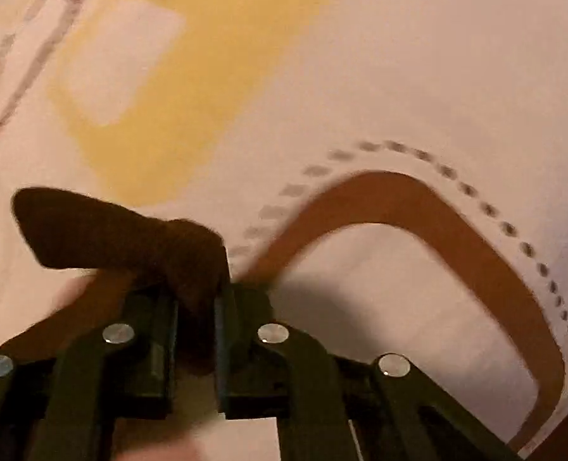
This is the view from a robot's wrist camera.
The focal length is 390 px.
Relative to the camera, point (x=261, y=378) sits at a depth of 0.079 metres.
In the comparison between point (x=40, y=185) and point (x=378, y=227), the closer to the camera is point (x=378, y=227).
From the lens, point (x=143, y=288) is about 0.104 metres away.
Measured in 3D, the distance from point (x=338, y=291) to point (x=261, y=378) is 0.077 metres.
